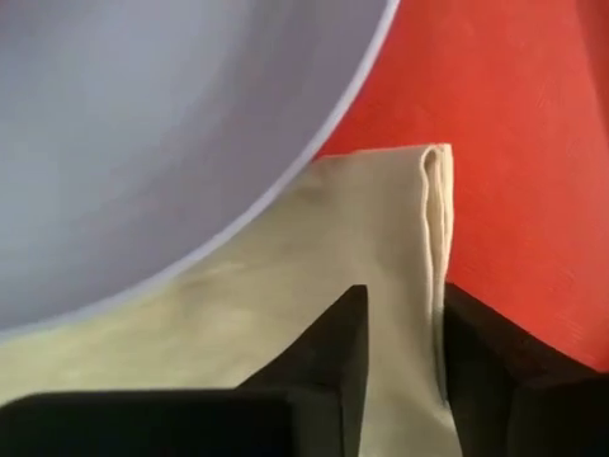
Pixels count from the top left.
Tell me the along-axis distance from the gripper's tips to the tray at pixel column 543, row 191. about 0.047 m
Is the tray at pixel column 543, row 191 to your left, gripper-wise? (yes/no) no
